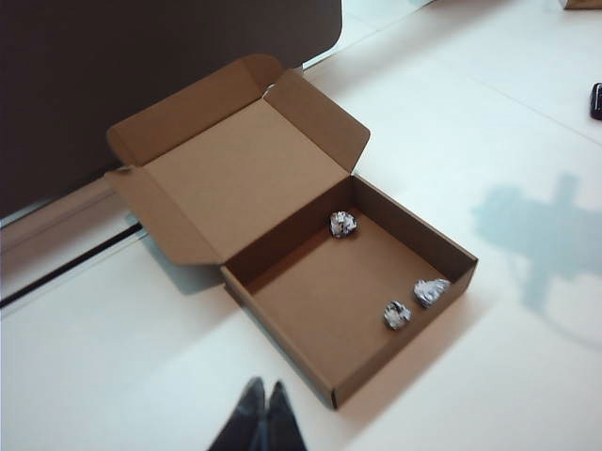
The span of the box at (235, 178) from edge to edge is 23.8 cm.
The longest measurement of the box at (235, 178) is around 41.6 cm.
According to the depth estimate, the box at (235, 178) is 53.2 cm from the camera.
